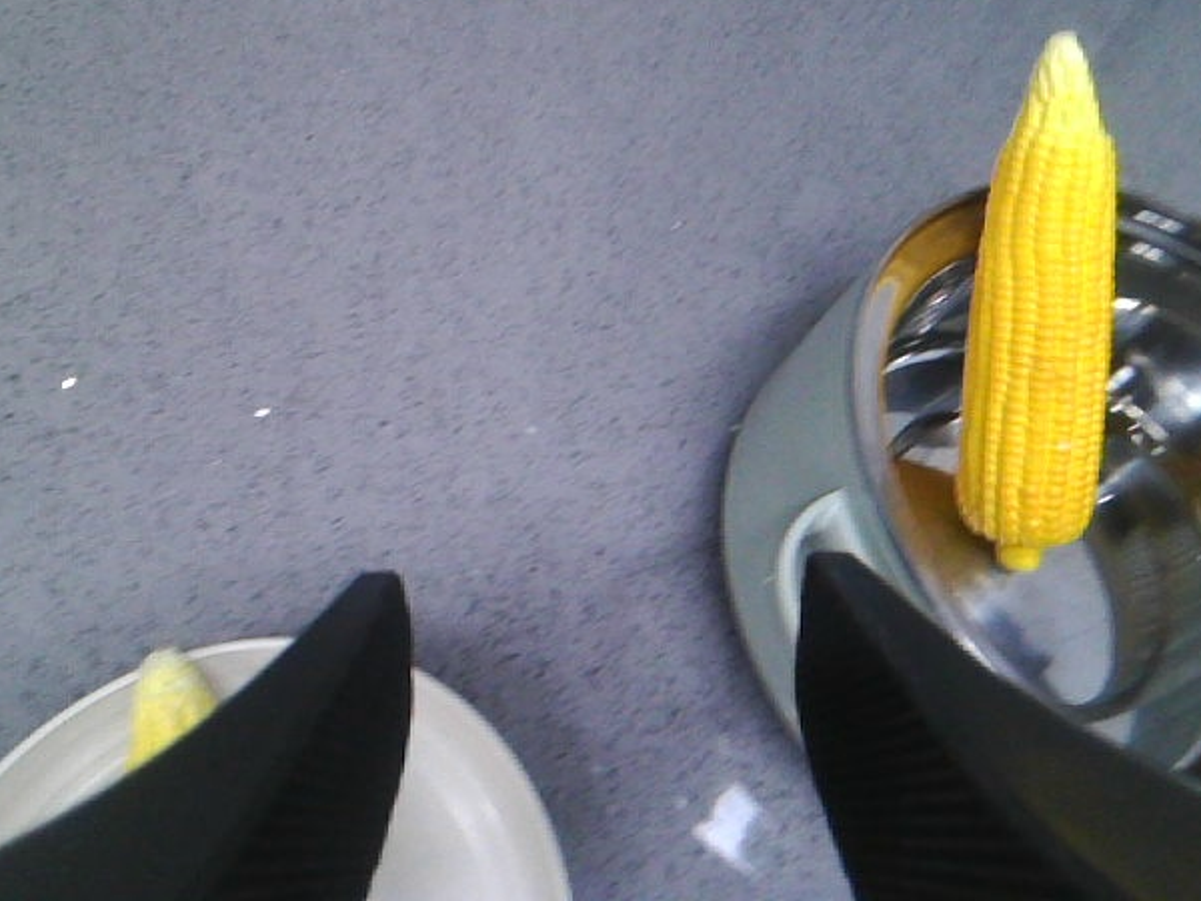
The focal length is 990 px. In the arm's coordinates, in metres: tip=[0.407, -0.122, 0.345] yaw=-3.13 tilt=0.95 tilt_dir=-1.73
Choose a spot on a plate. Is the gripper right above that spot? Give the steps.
Plate: at (469, 835)
Going straight down, the gripper lands at: (406, 853)
Error right in the picture: about 0.020 m
Error up in the picture: about 0.006 m
Picture right, in the arm's axes = (cos(yaw), sin(yaw)) = (cos(-3.13), sin(-3.13)) = (-1.000, -0.012)
Picture up, in the arm's axes = (-sin(yaw), cos(yaw)) = (0.012, -1.000)
Move = error right * picture right + error up * picture up = 0.020 * (-1.000, -0.012) + 0.006 * (0.012, -1.000) = (-0.020, -0.006) m
Target = tip + move = (0.407, -0.122) + (-0.020, -0.006) = (0.387, -0.128) m
Length of the move = sqrt((-0.020)^2 + (-0.006)^2) = 0.021 m
Lined up (within 0.02 m)? 0.021 >= 0.02, so no
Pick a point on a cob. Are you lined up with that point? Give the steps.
Cob: at (1037, 351)
Going straight down, the gripper lands at: (406, 853)
Error right in the picture: about 0.184 m
Error up in the picture: about 0.146 m
Picture right, in the arm's axes = (cos(yaw), sin(yaw)) = (cos(-3.13), sin(-3.13)) = (-1.000, -0.012)
Picture up, in the arm's axes = (-sin(yaw), cos(yaw)) = (0.012, -1.000)
Move = error right * picture right + error up * picture up = 0.184 * (-1.000, -0.012) + 0.146 * (0.012, -1.000) = (-0.182, -0.148) m
Target = tip + move = (0.407, -0.122) + (-0.182, -0.148) = (0.225, -0.270) m
Length of the move = sqrt((-0.182)^2 + (-0.148)^2) = 0.235 m
Lined up (within 0.02 m)? 0.235 >= 0.02, so no
